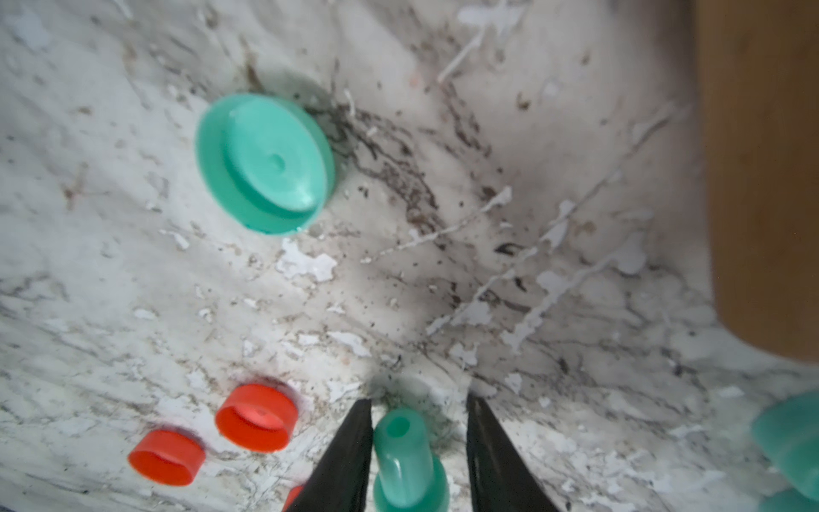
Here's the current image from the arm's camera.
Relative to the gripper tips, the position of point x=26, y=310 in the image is higher.
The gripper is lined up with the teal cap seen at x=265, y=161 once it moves 0.033 meters to the left and 0.077 meters up.
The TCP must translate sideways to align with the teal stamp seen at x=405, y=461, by 0.002 meters to the left.
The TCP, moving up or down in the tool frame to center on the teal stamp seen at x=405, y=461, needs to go 0.002 meters down.
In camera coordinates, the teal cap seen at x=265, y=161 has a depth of 0.063 meters.
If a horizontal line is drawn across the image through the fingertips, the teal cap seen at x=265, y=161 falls above it.
